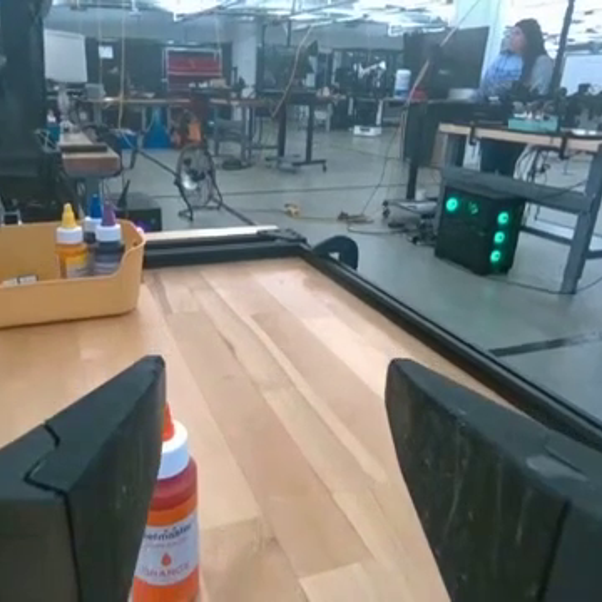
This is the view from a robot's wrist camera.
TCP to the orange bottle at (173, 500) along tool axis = 10 centimetres
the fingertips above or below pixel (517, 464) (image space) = above
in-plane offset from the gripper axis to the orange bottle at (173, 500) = 3 centimetres to the left, 11 centimetres down
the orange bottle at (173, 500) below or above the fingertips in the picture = below
